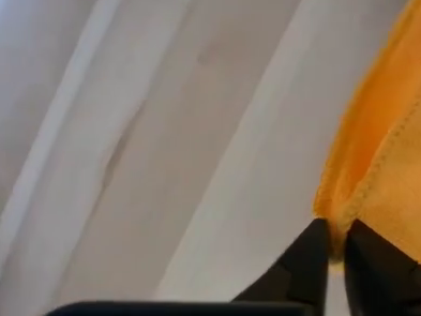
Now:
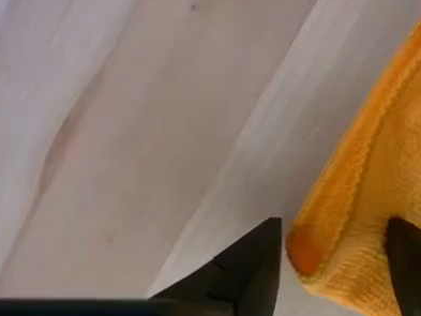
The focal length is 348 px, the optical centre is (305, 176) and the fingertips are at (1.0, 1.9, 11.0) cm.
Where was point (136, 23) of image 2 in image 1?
[163, 75]
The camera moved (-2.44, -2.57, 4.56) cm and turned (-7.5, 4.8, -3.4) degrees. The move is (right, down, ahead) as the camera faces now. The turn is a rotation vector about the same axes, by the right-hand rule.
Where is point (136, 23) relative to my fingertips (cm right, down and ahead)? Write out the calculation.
Match in image 1: (163, 75)
Lens distortion: small, but the parallax is too slight for a reliable depth
Depth by eye: about 10.5 cm
Right of the camera = (x - centre x) * depth / focal length = (136 - 305) * 10.5 / 348 = -5.1 cm
Down from the camera = (y - centre y) * depth / focal length = (23 - 176) * 10.5 / 348 = -4.6 cm
From the fingertips = (right, down, depth) - fingertips = (-5.1, -4.6, 10.5) - (1.0, 1.9, 11.0) = (-6.1, -6.5, -0.5) cm
Would closing now pinch that exact spot? no
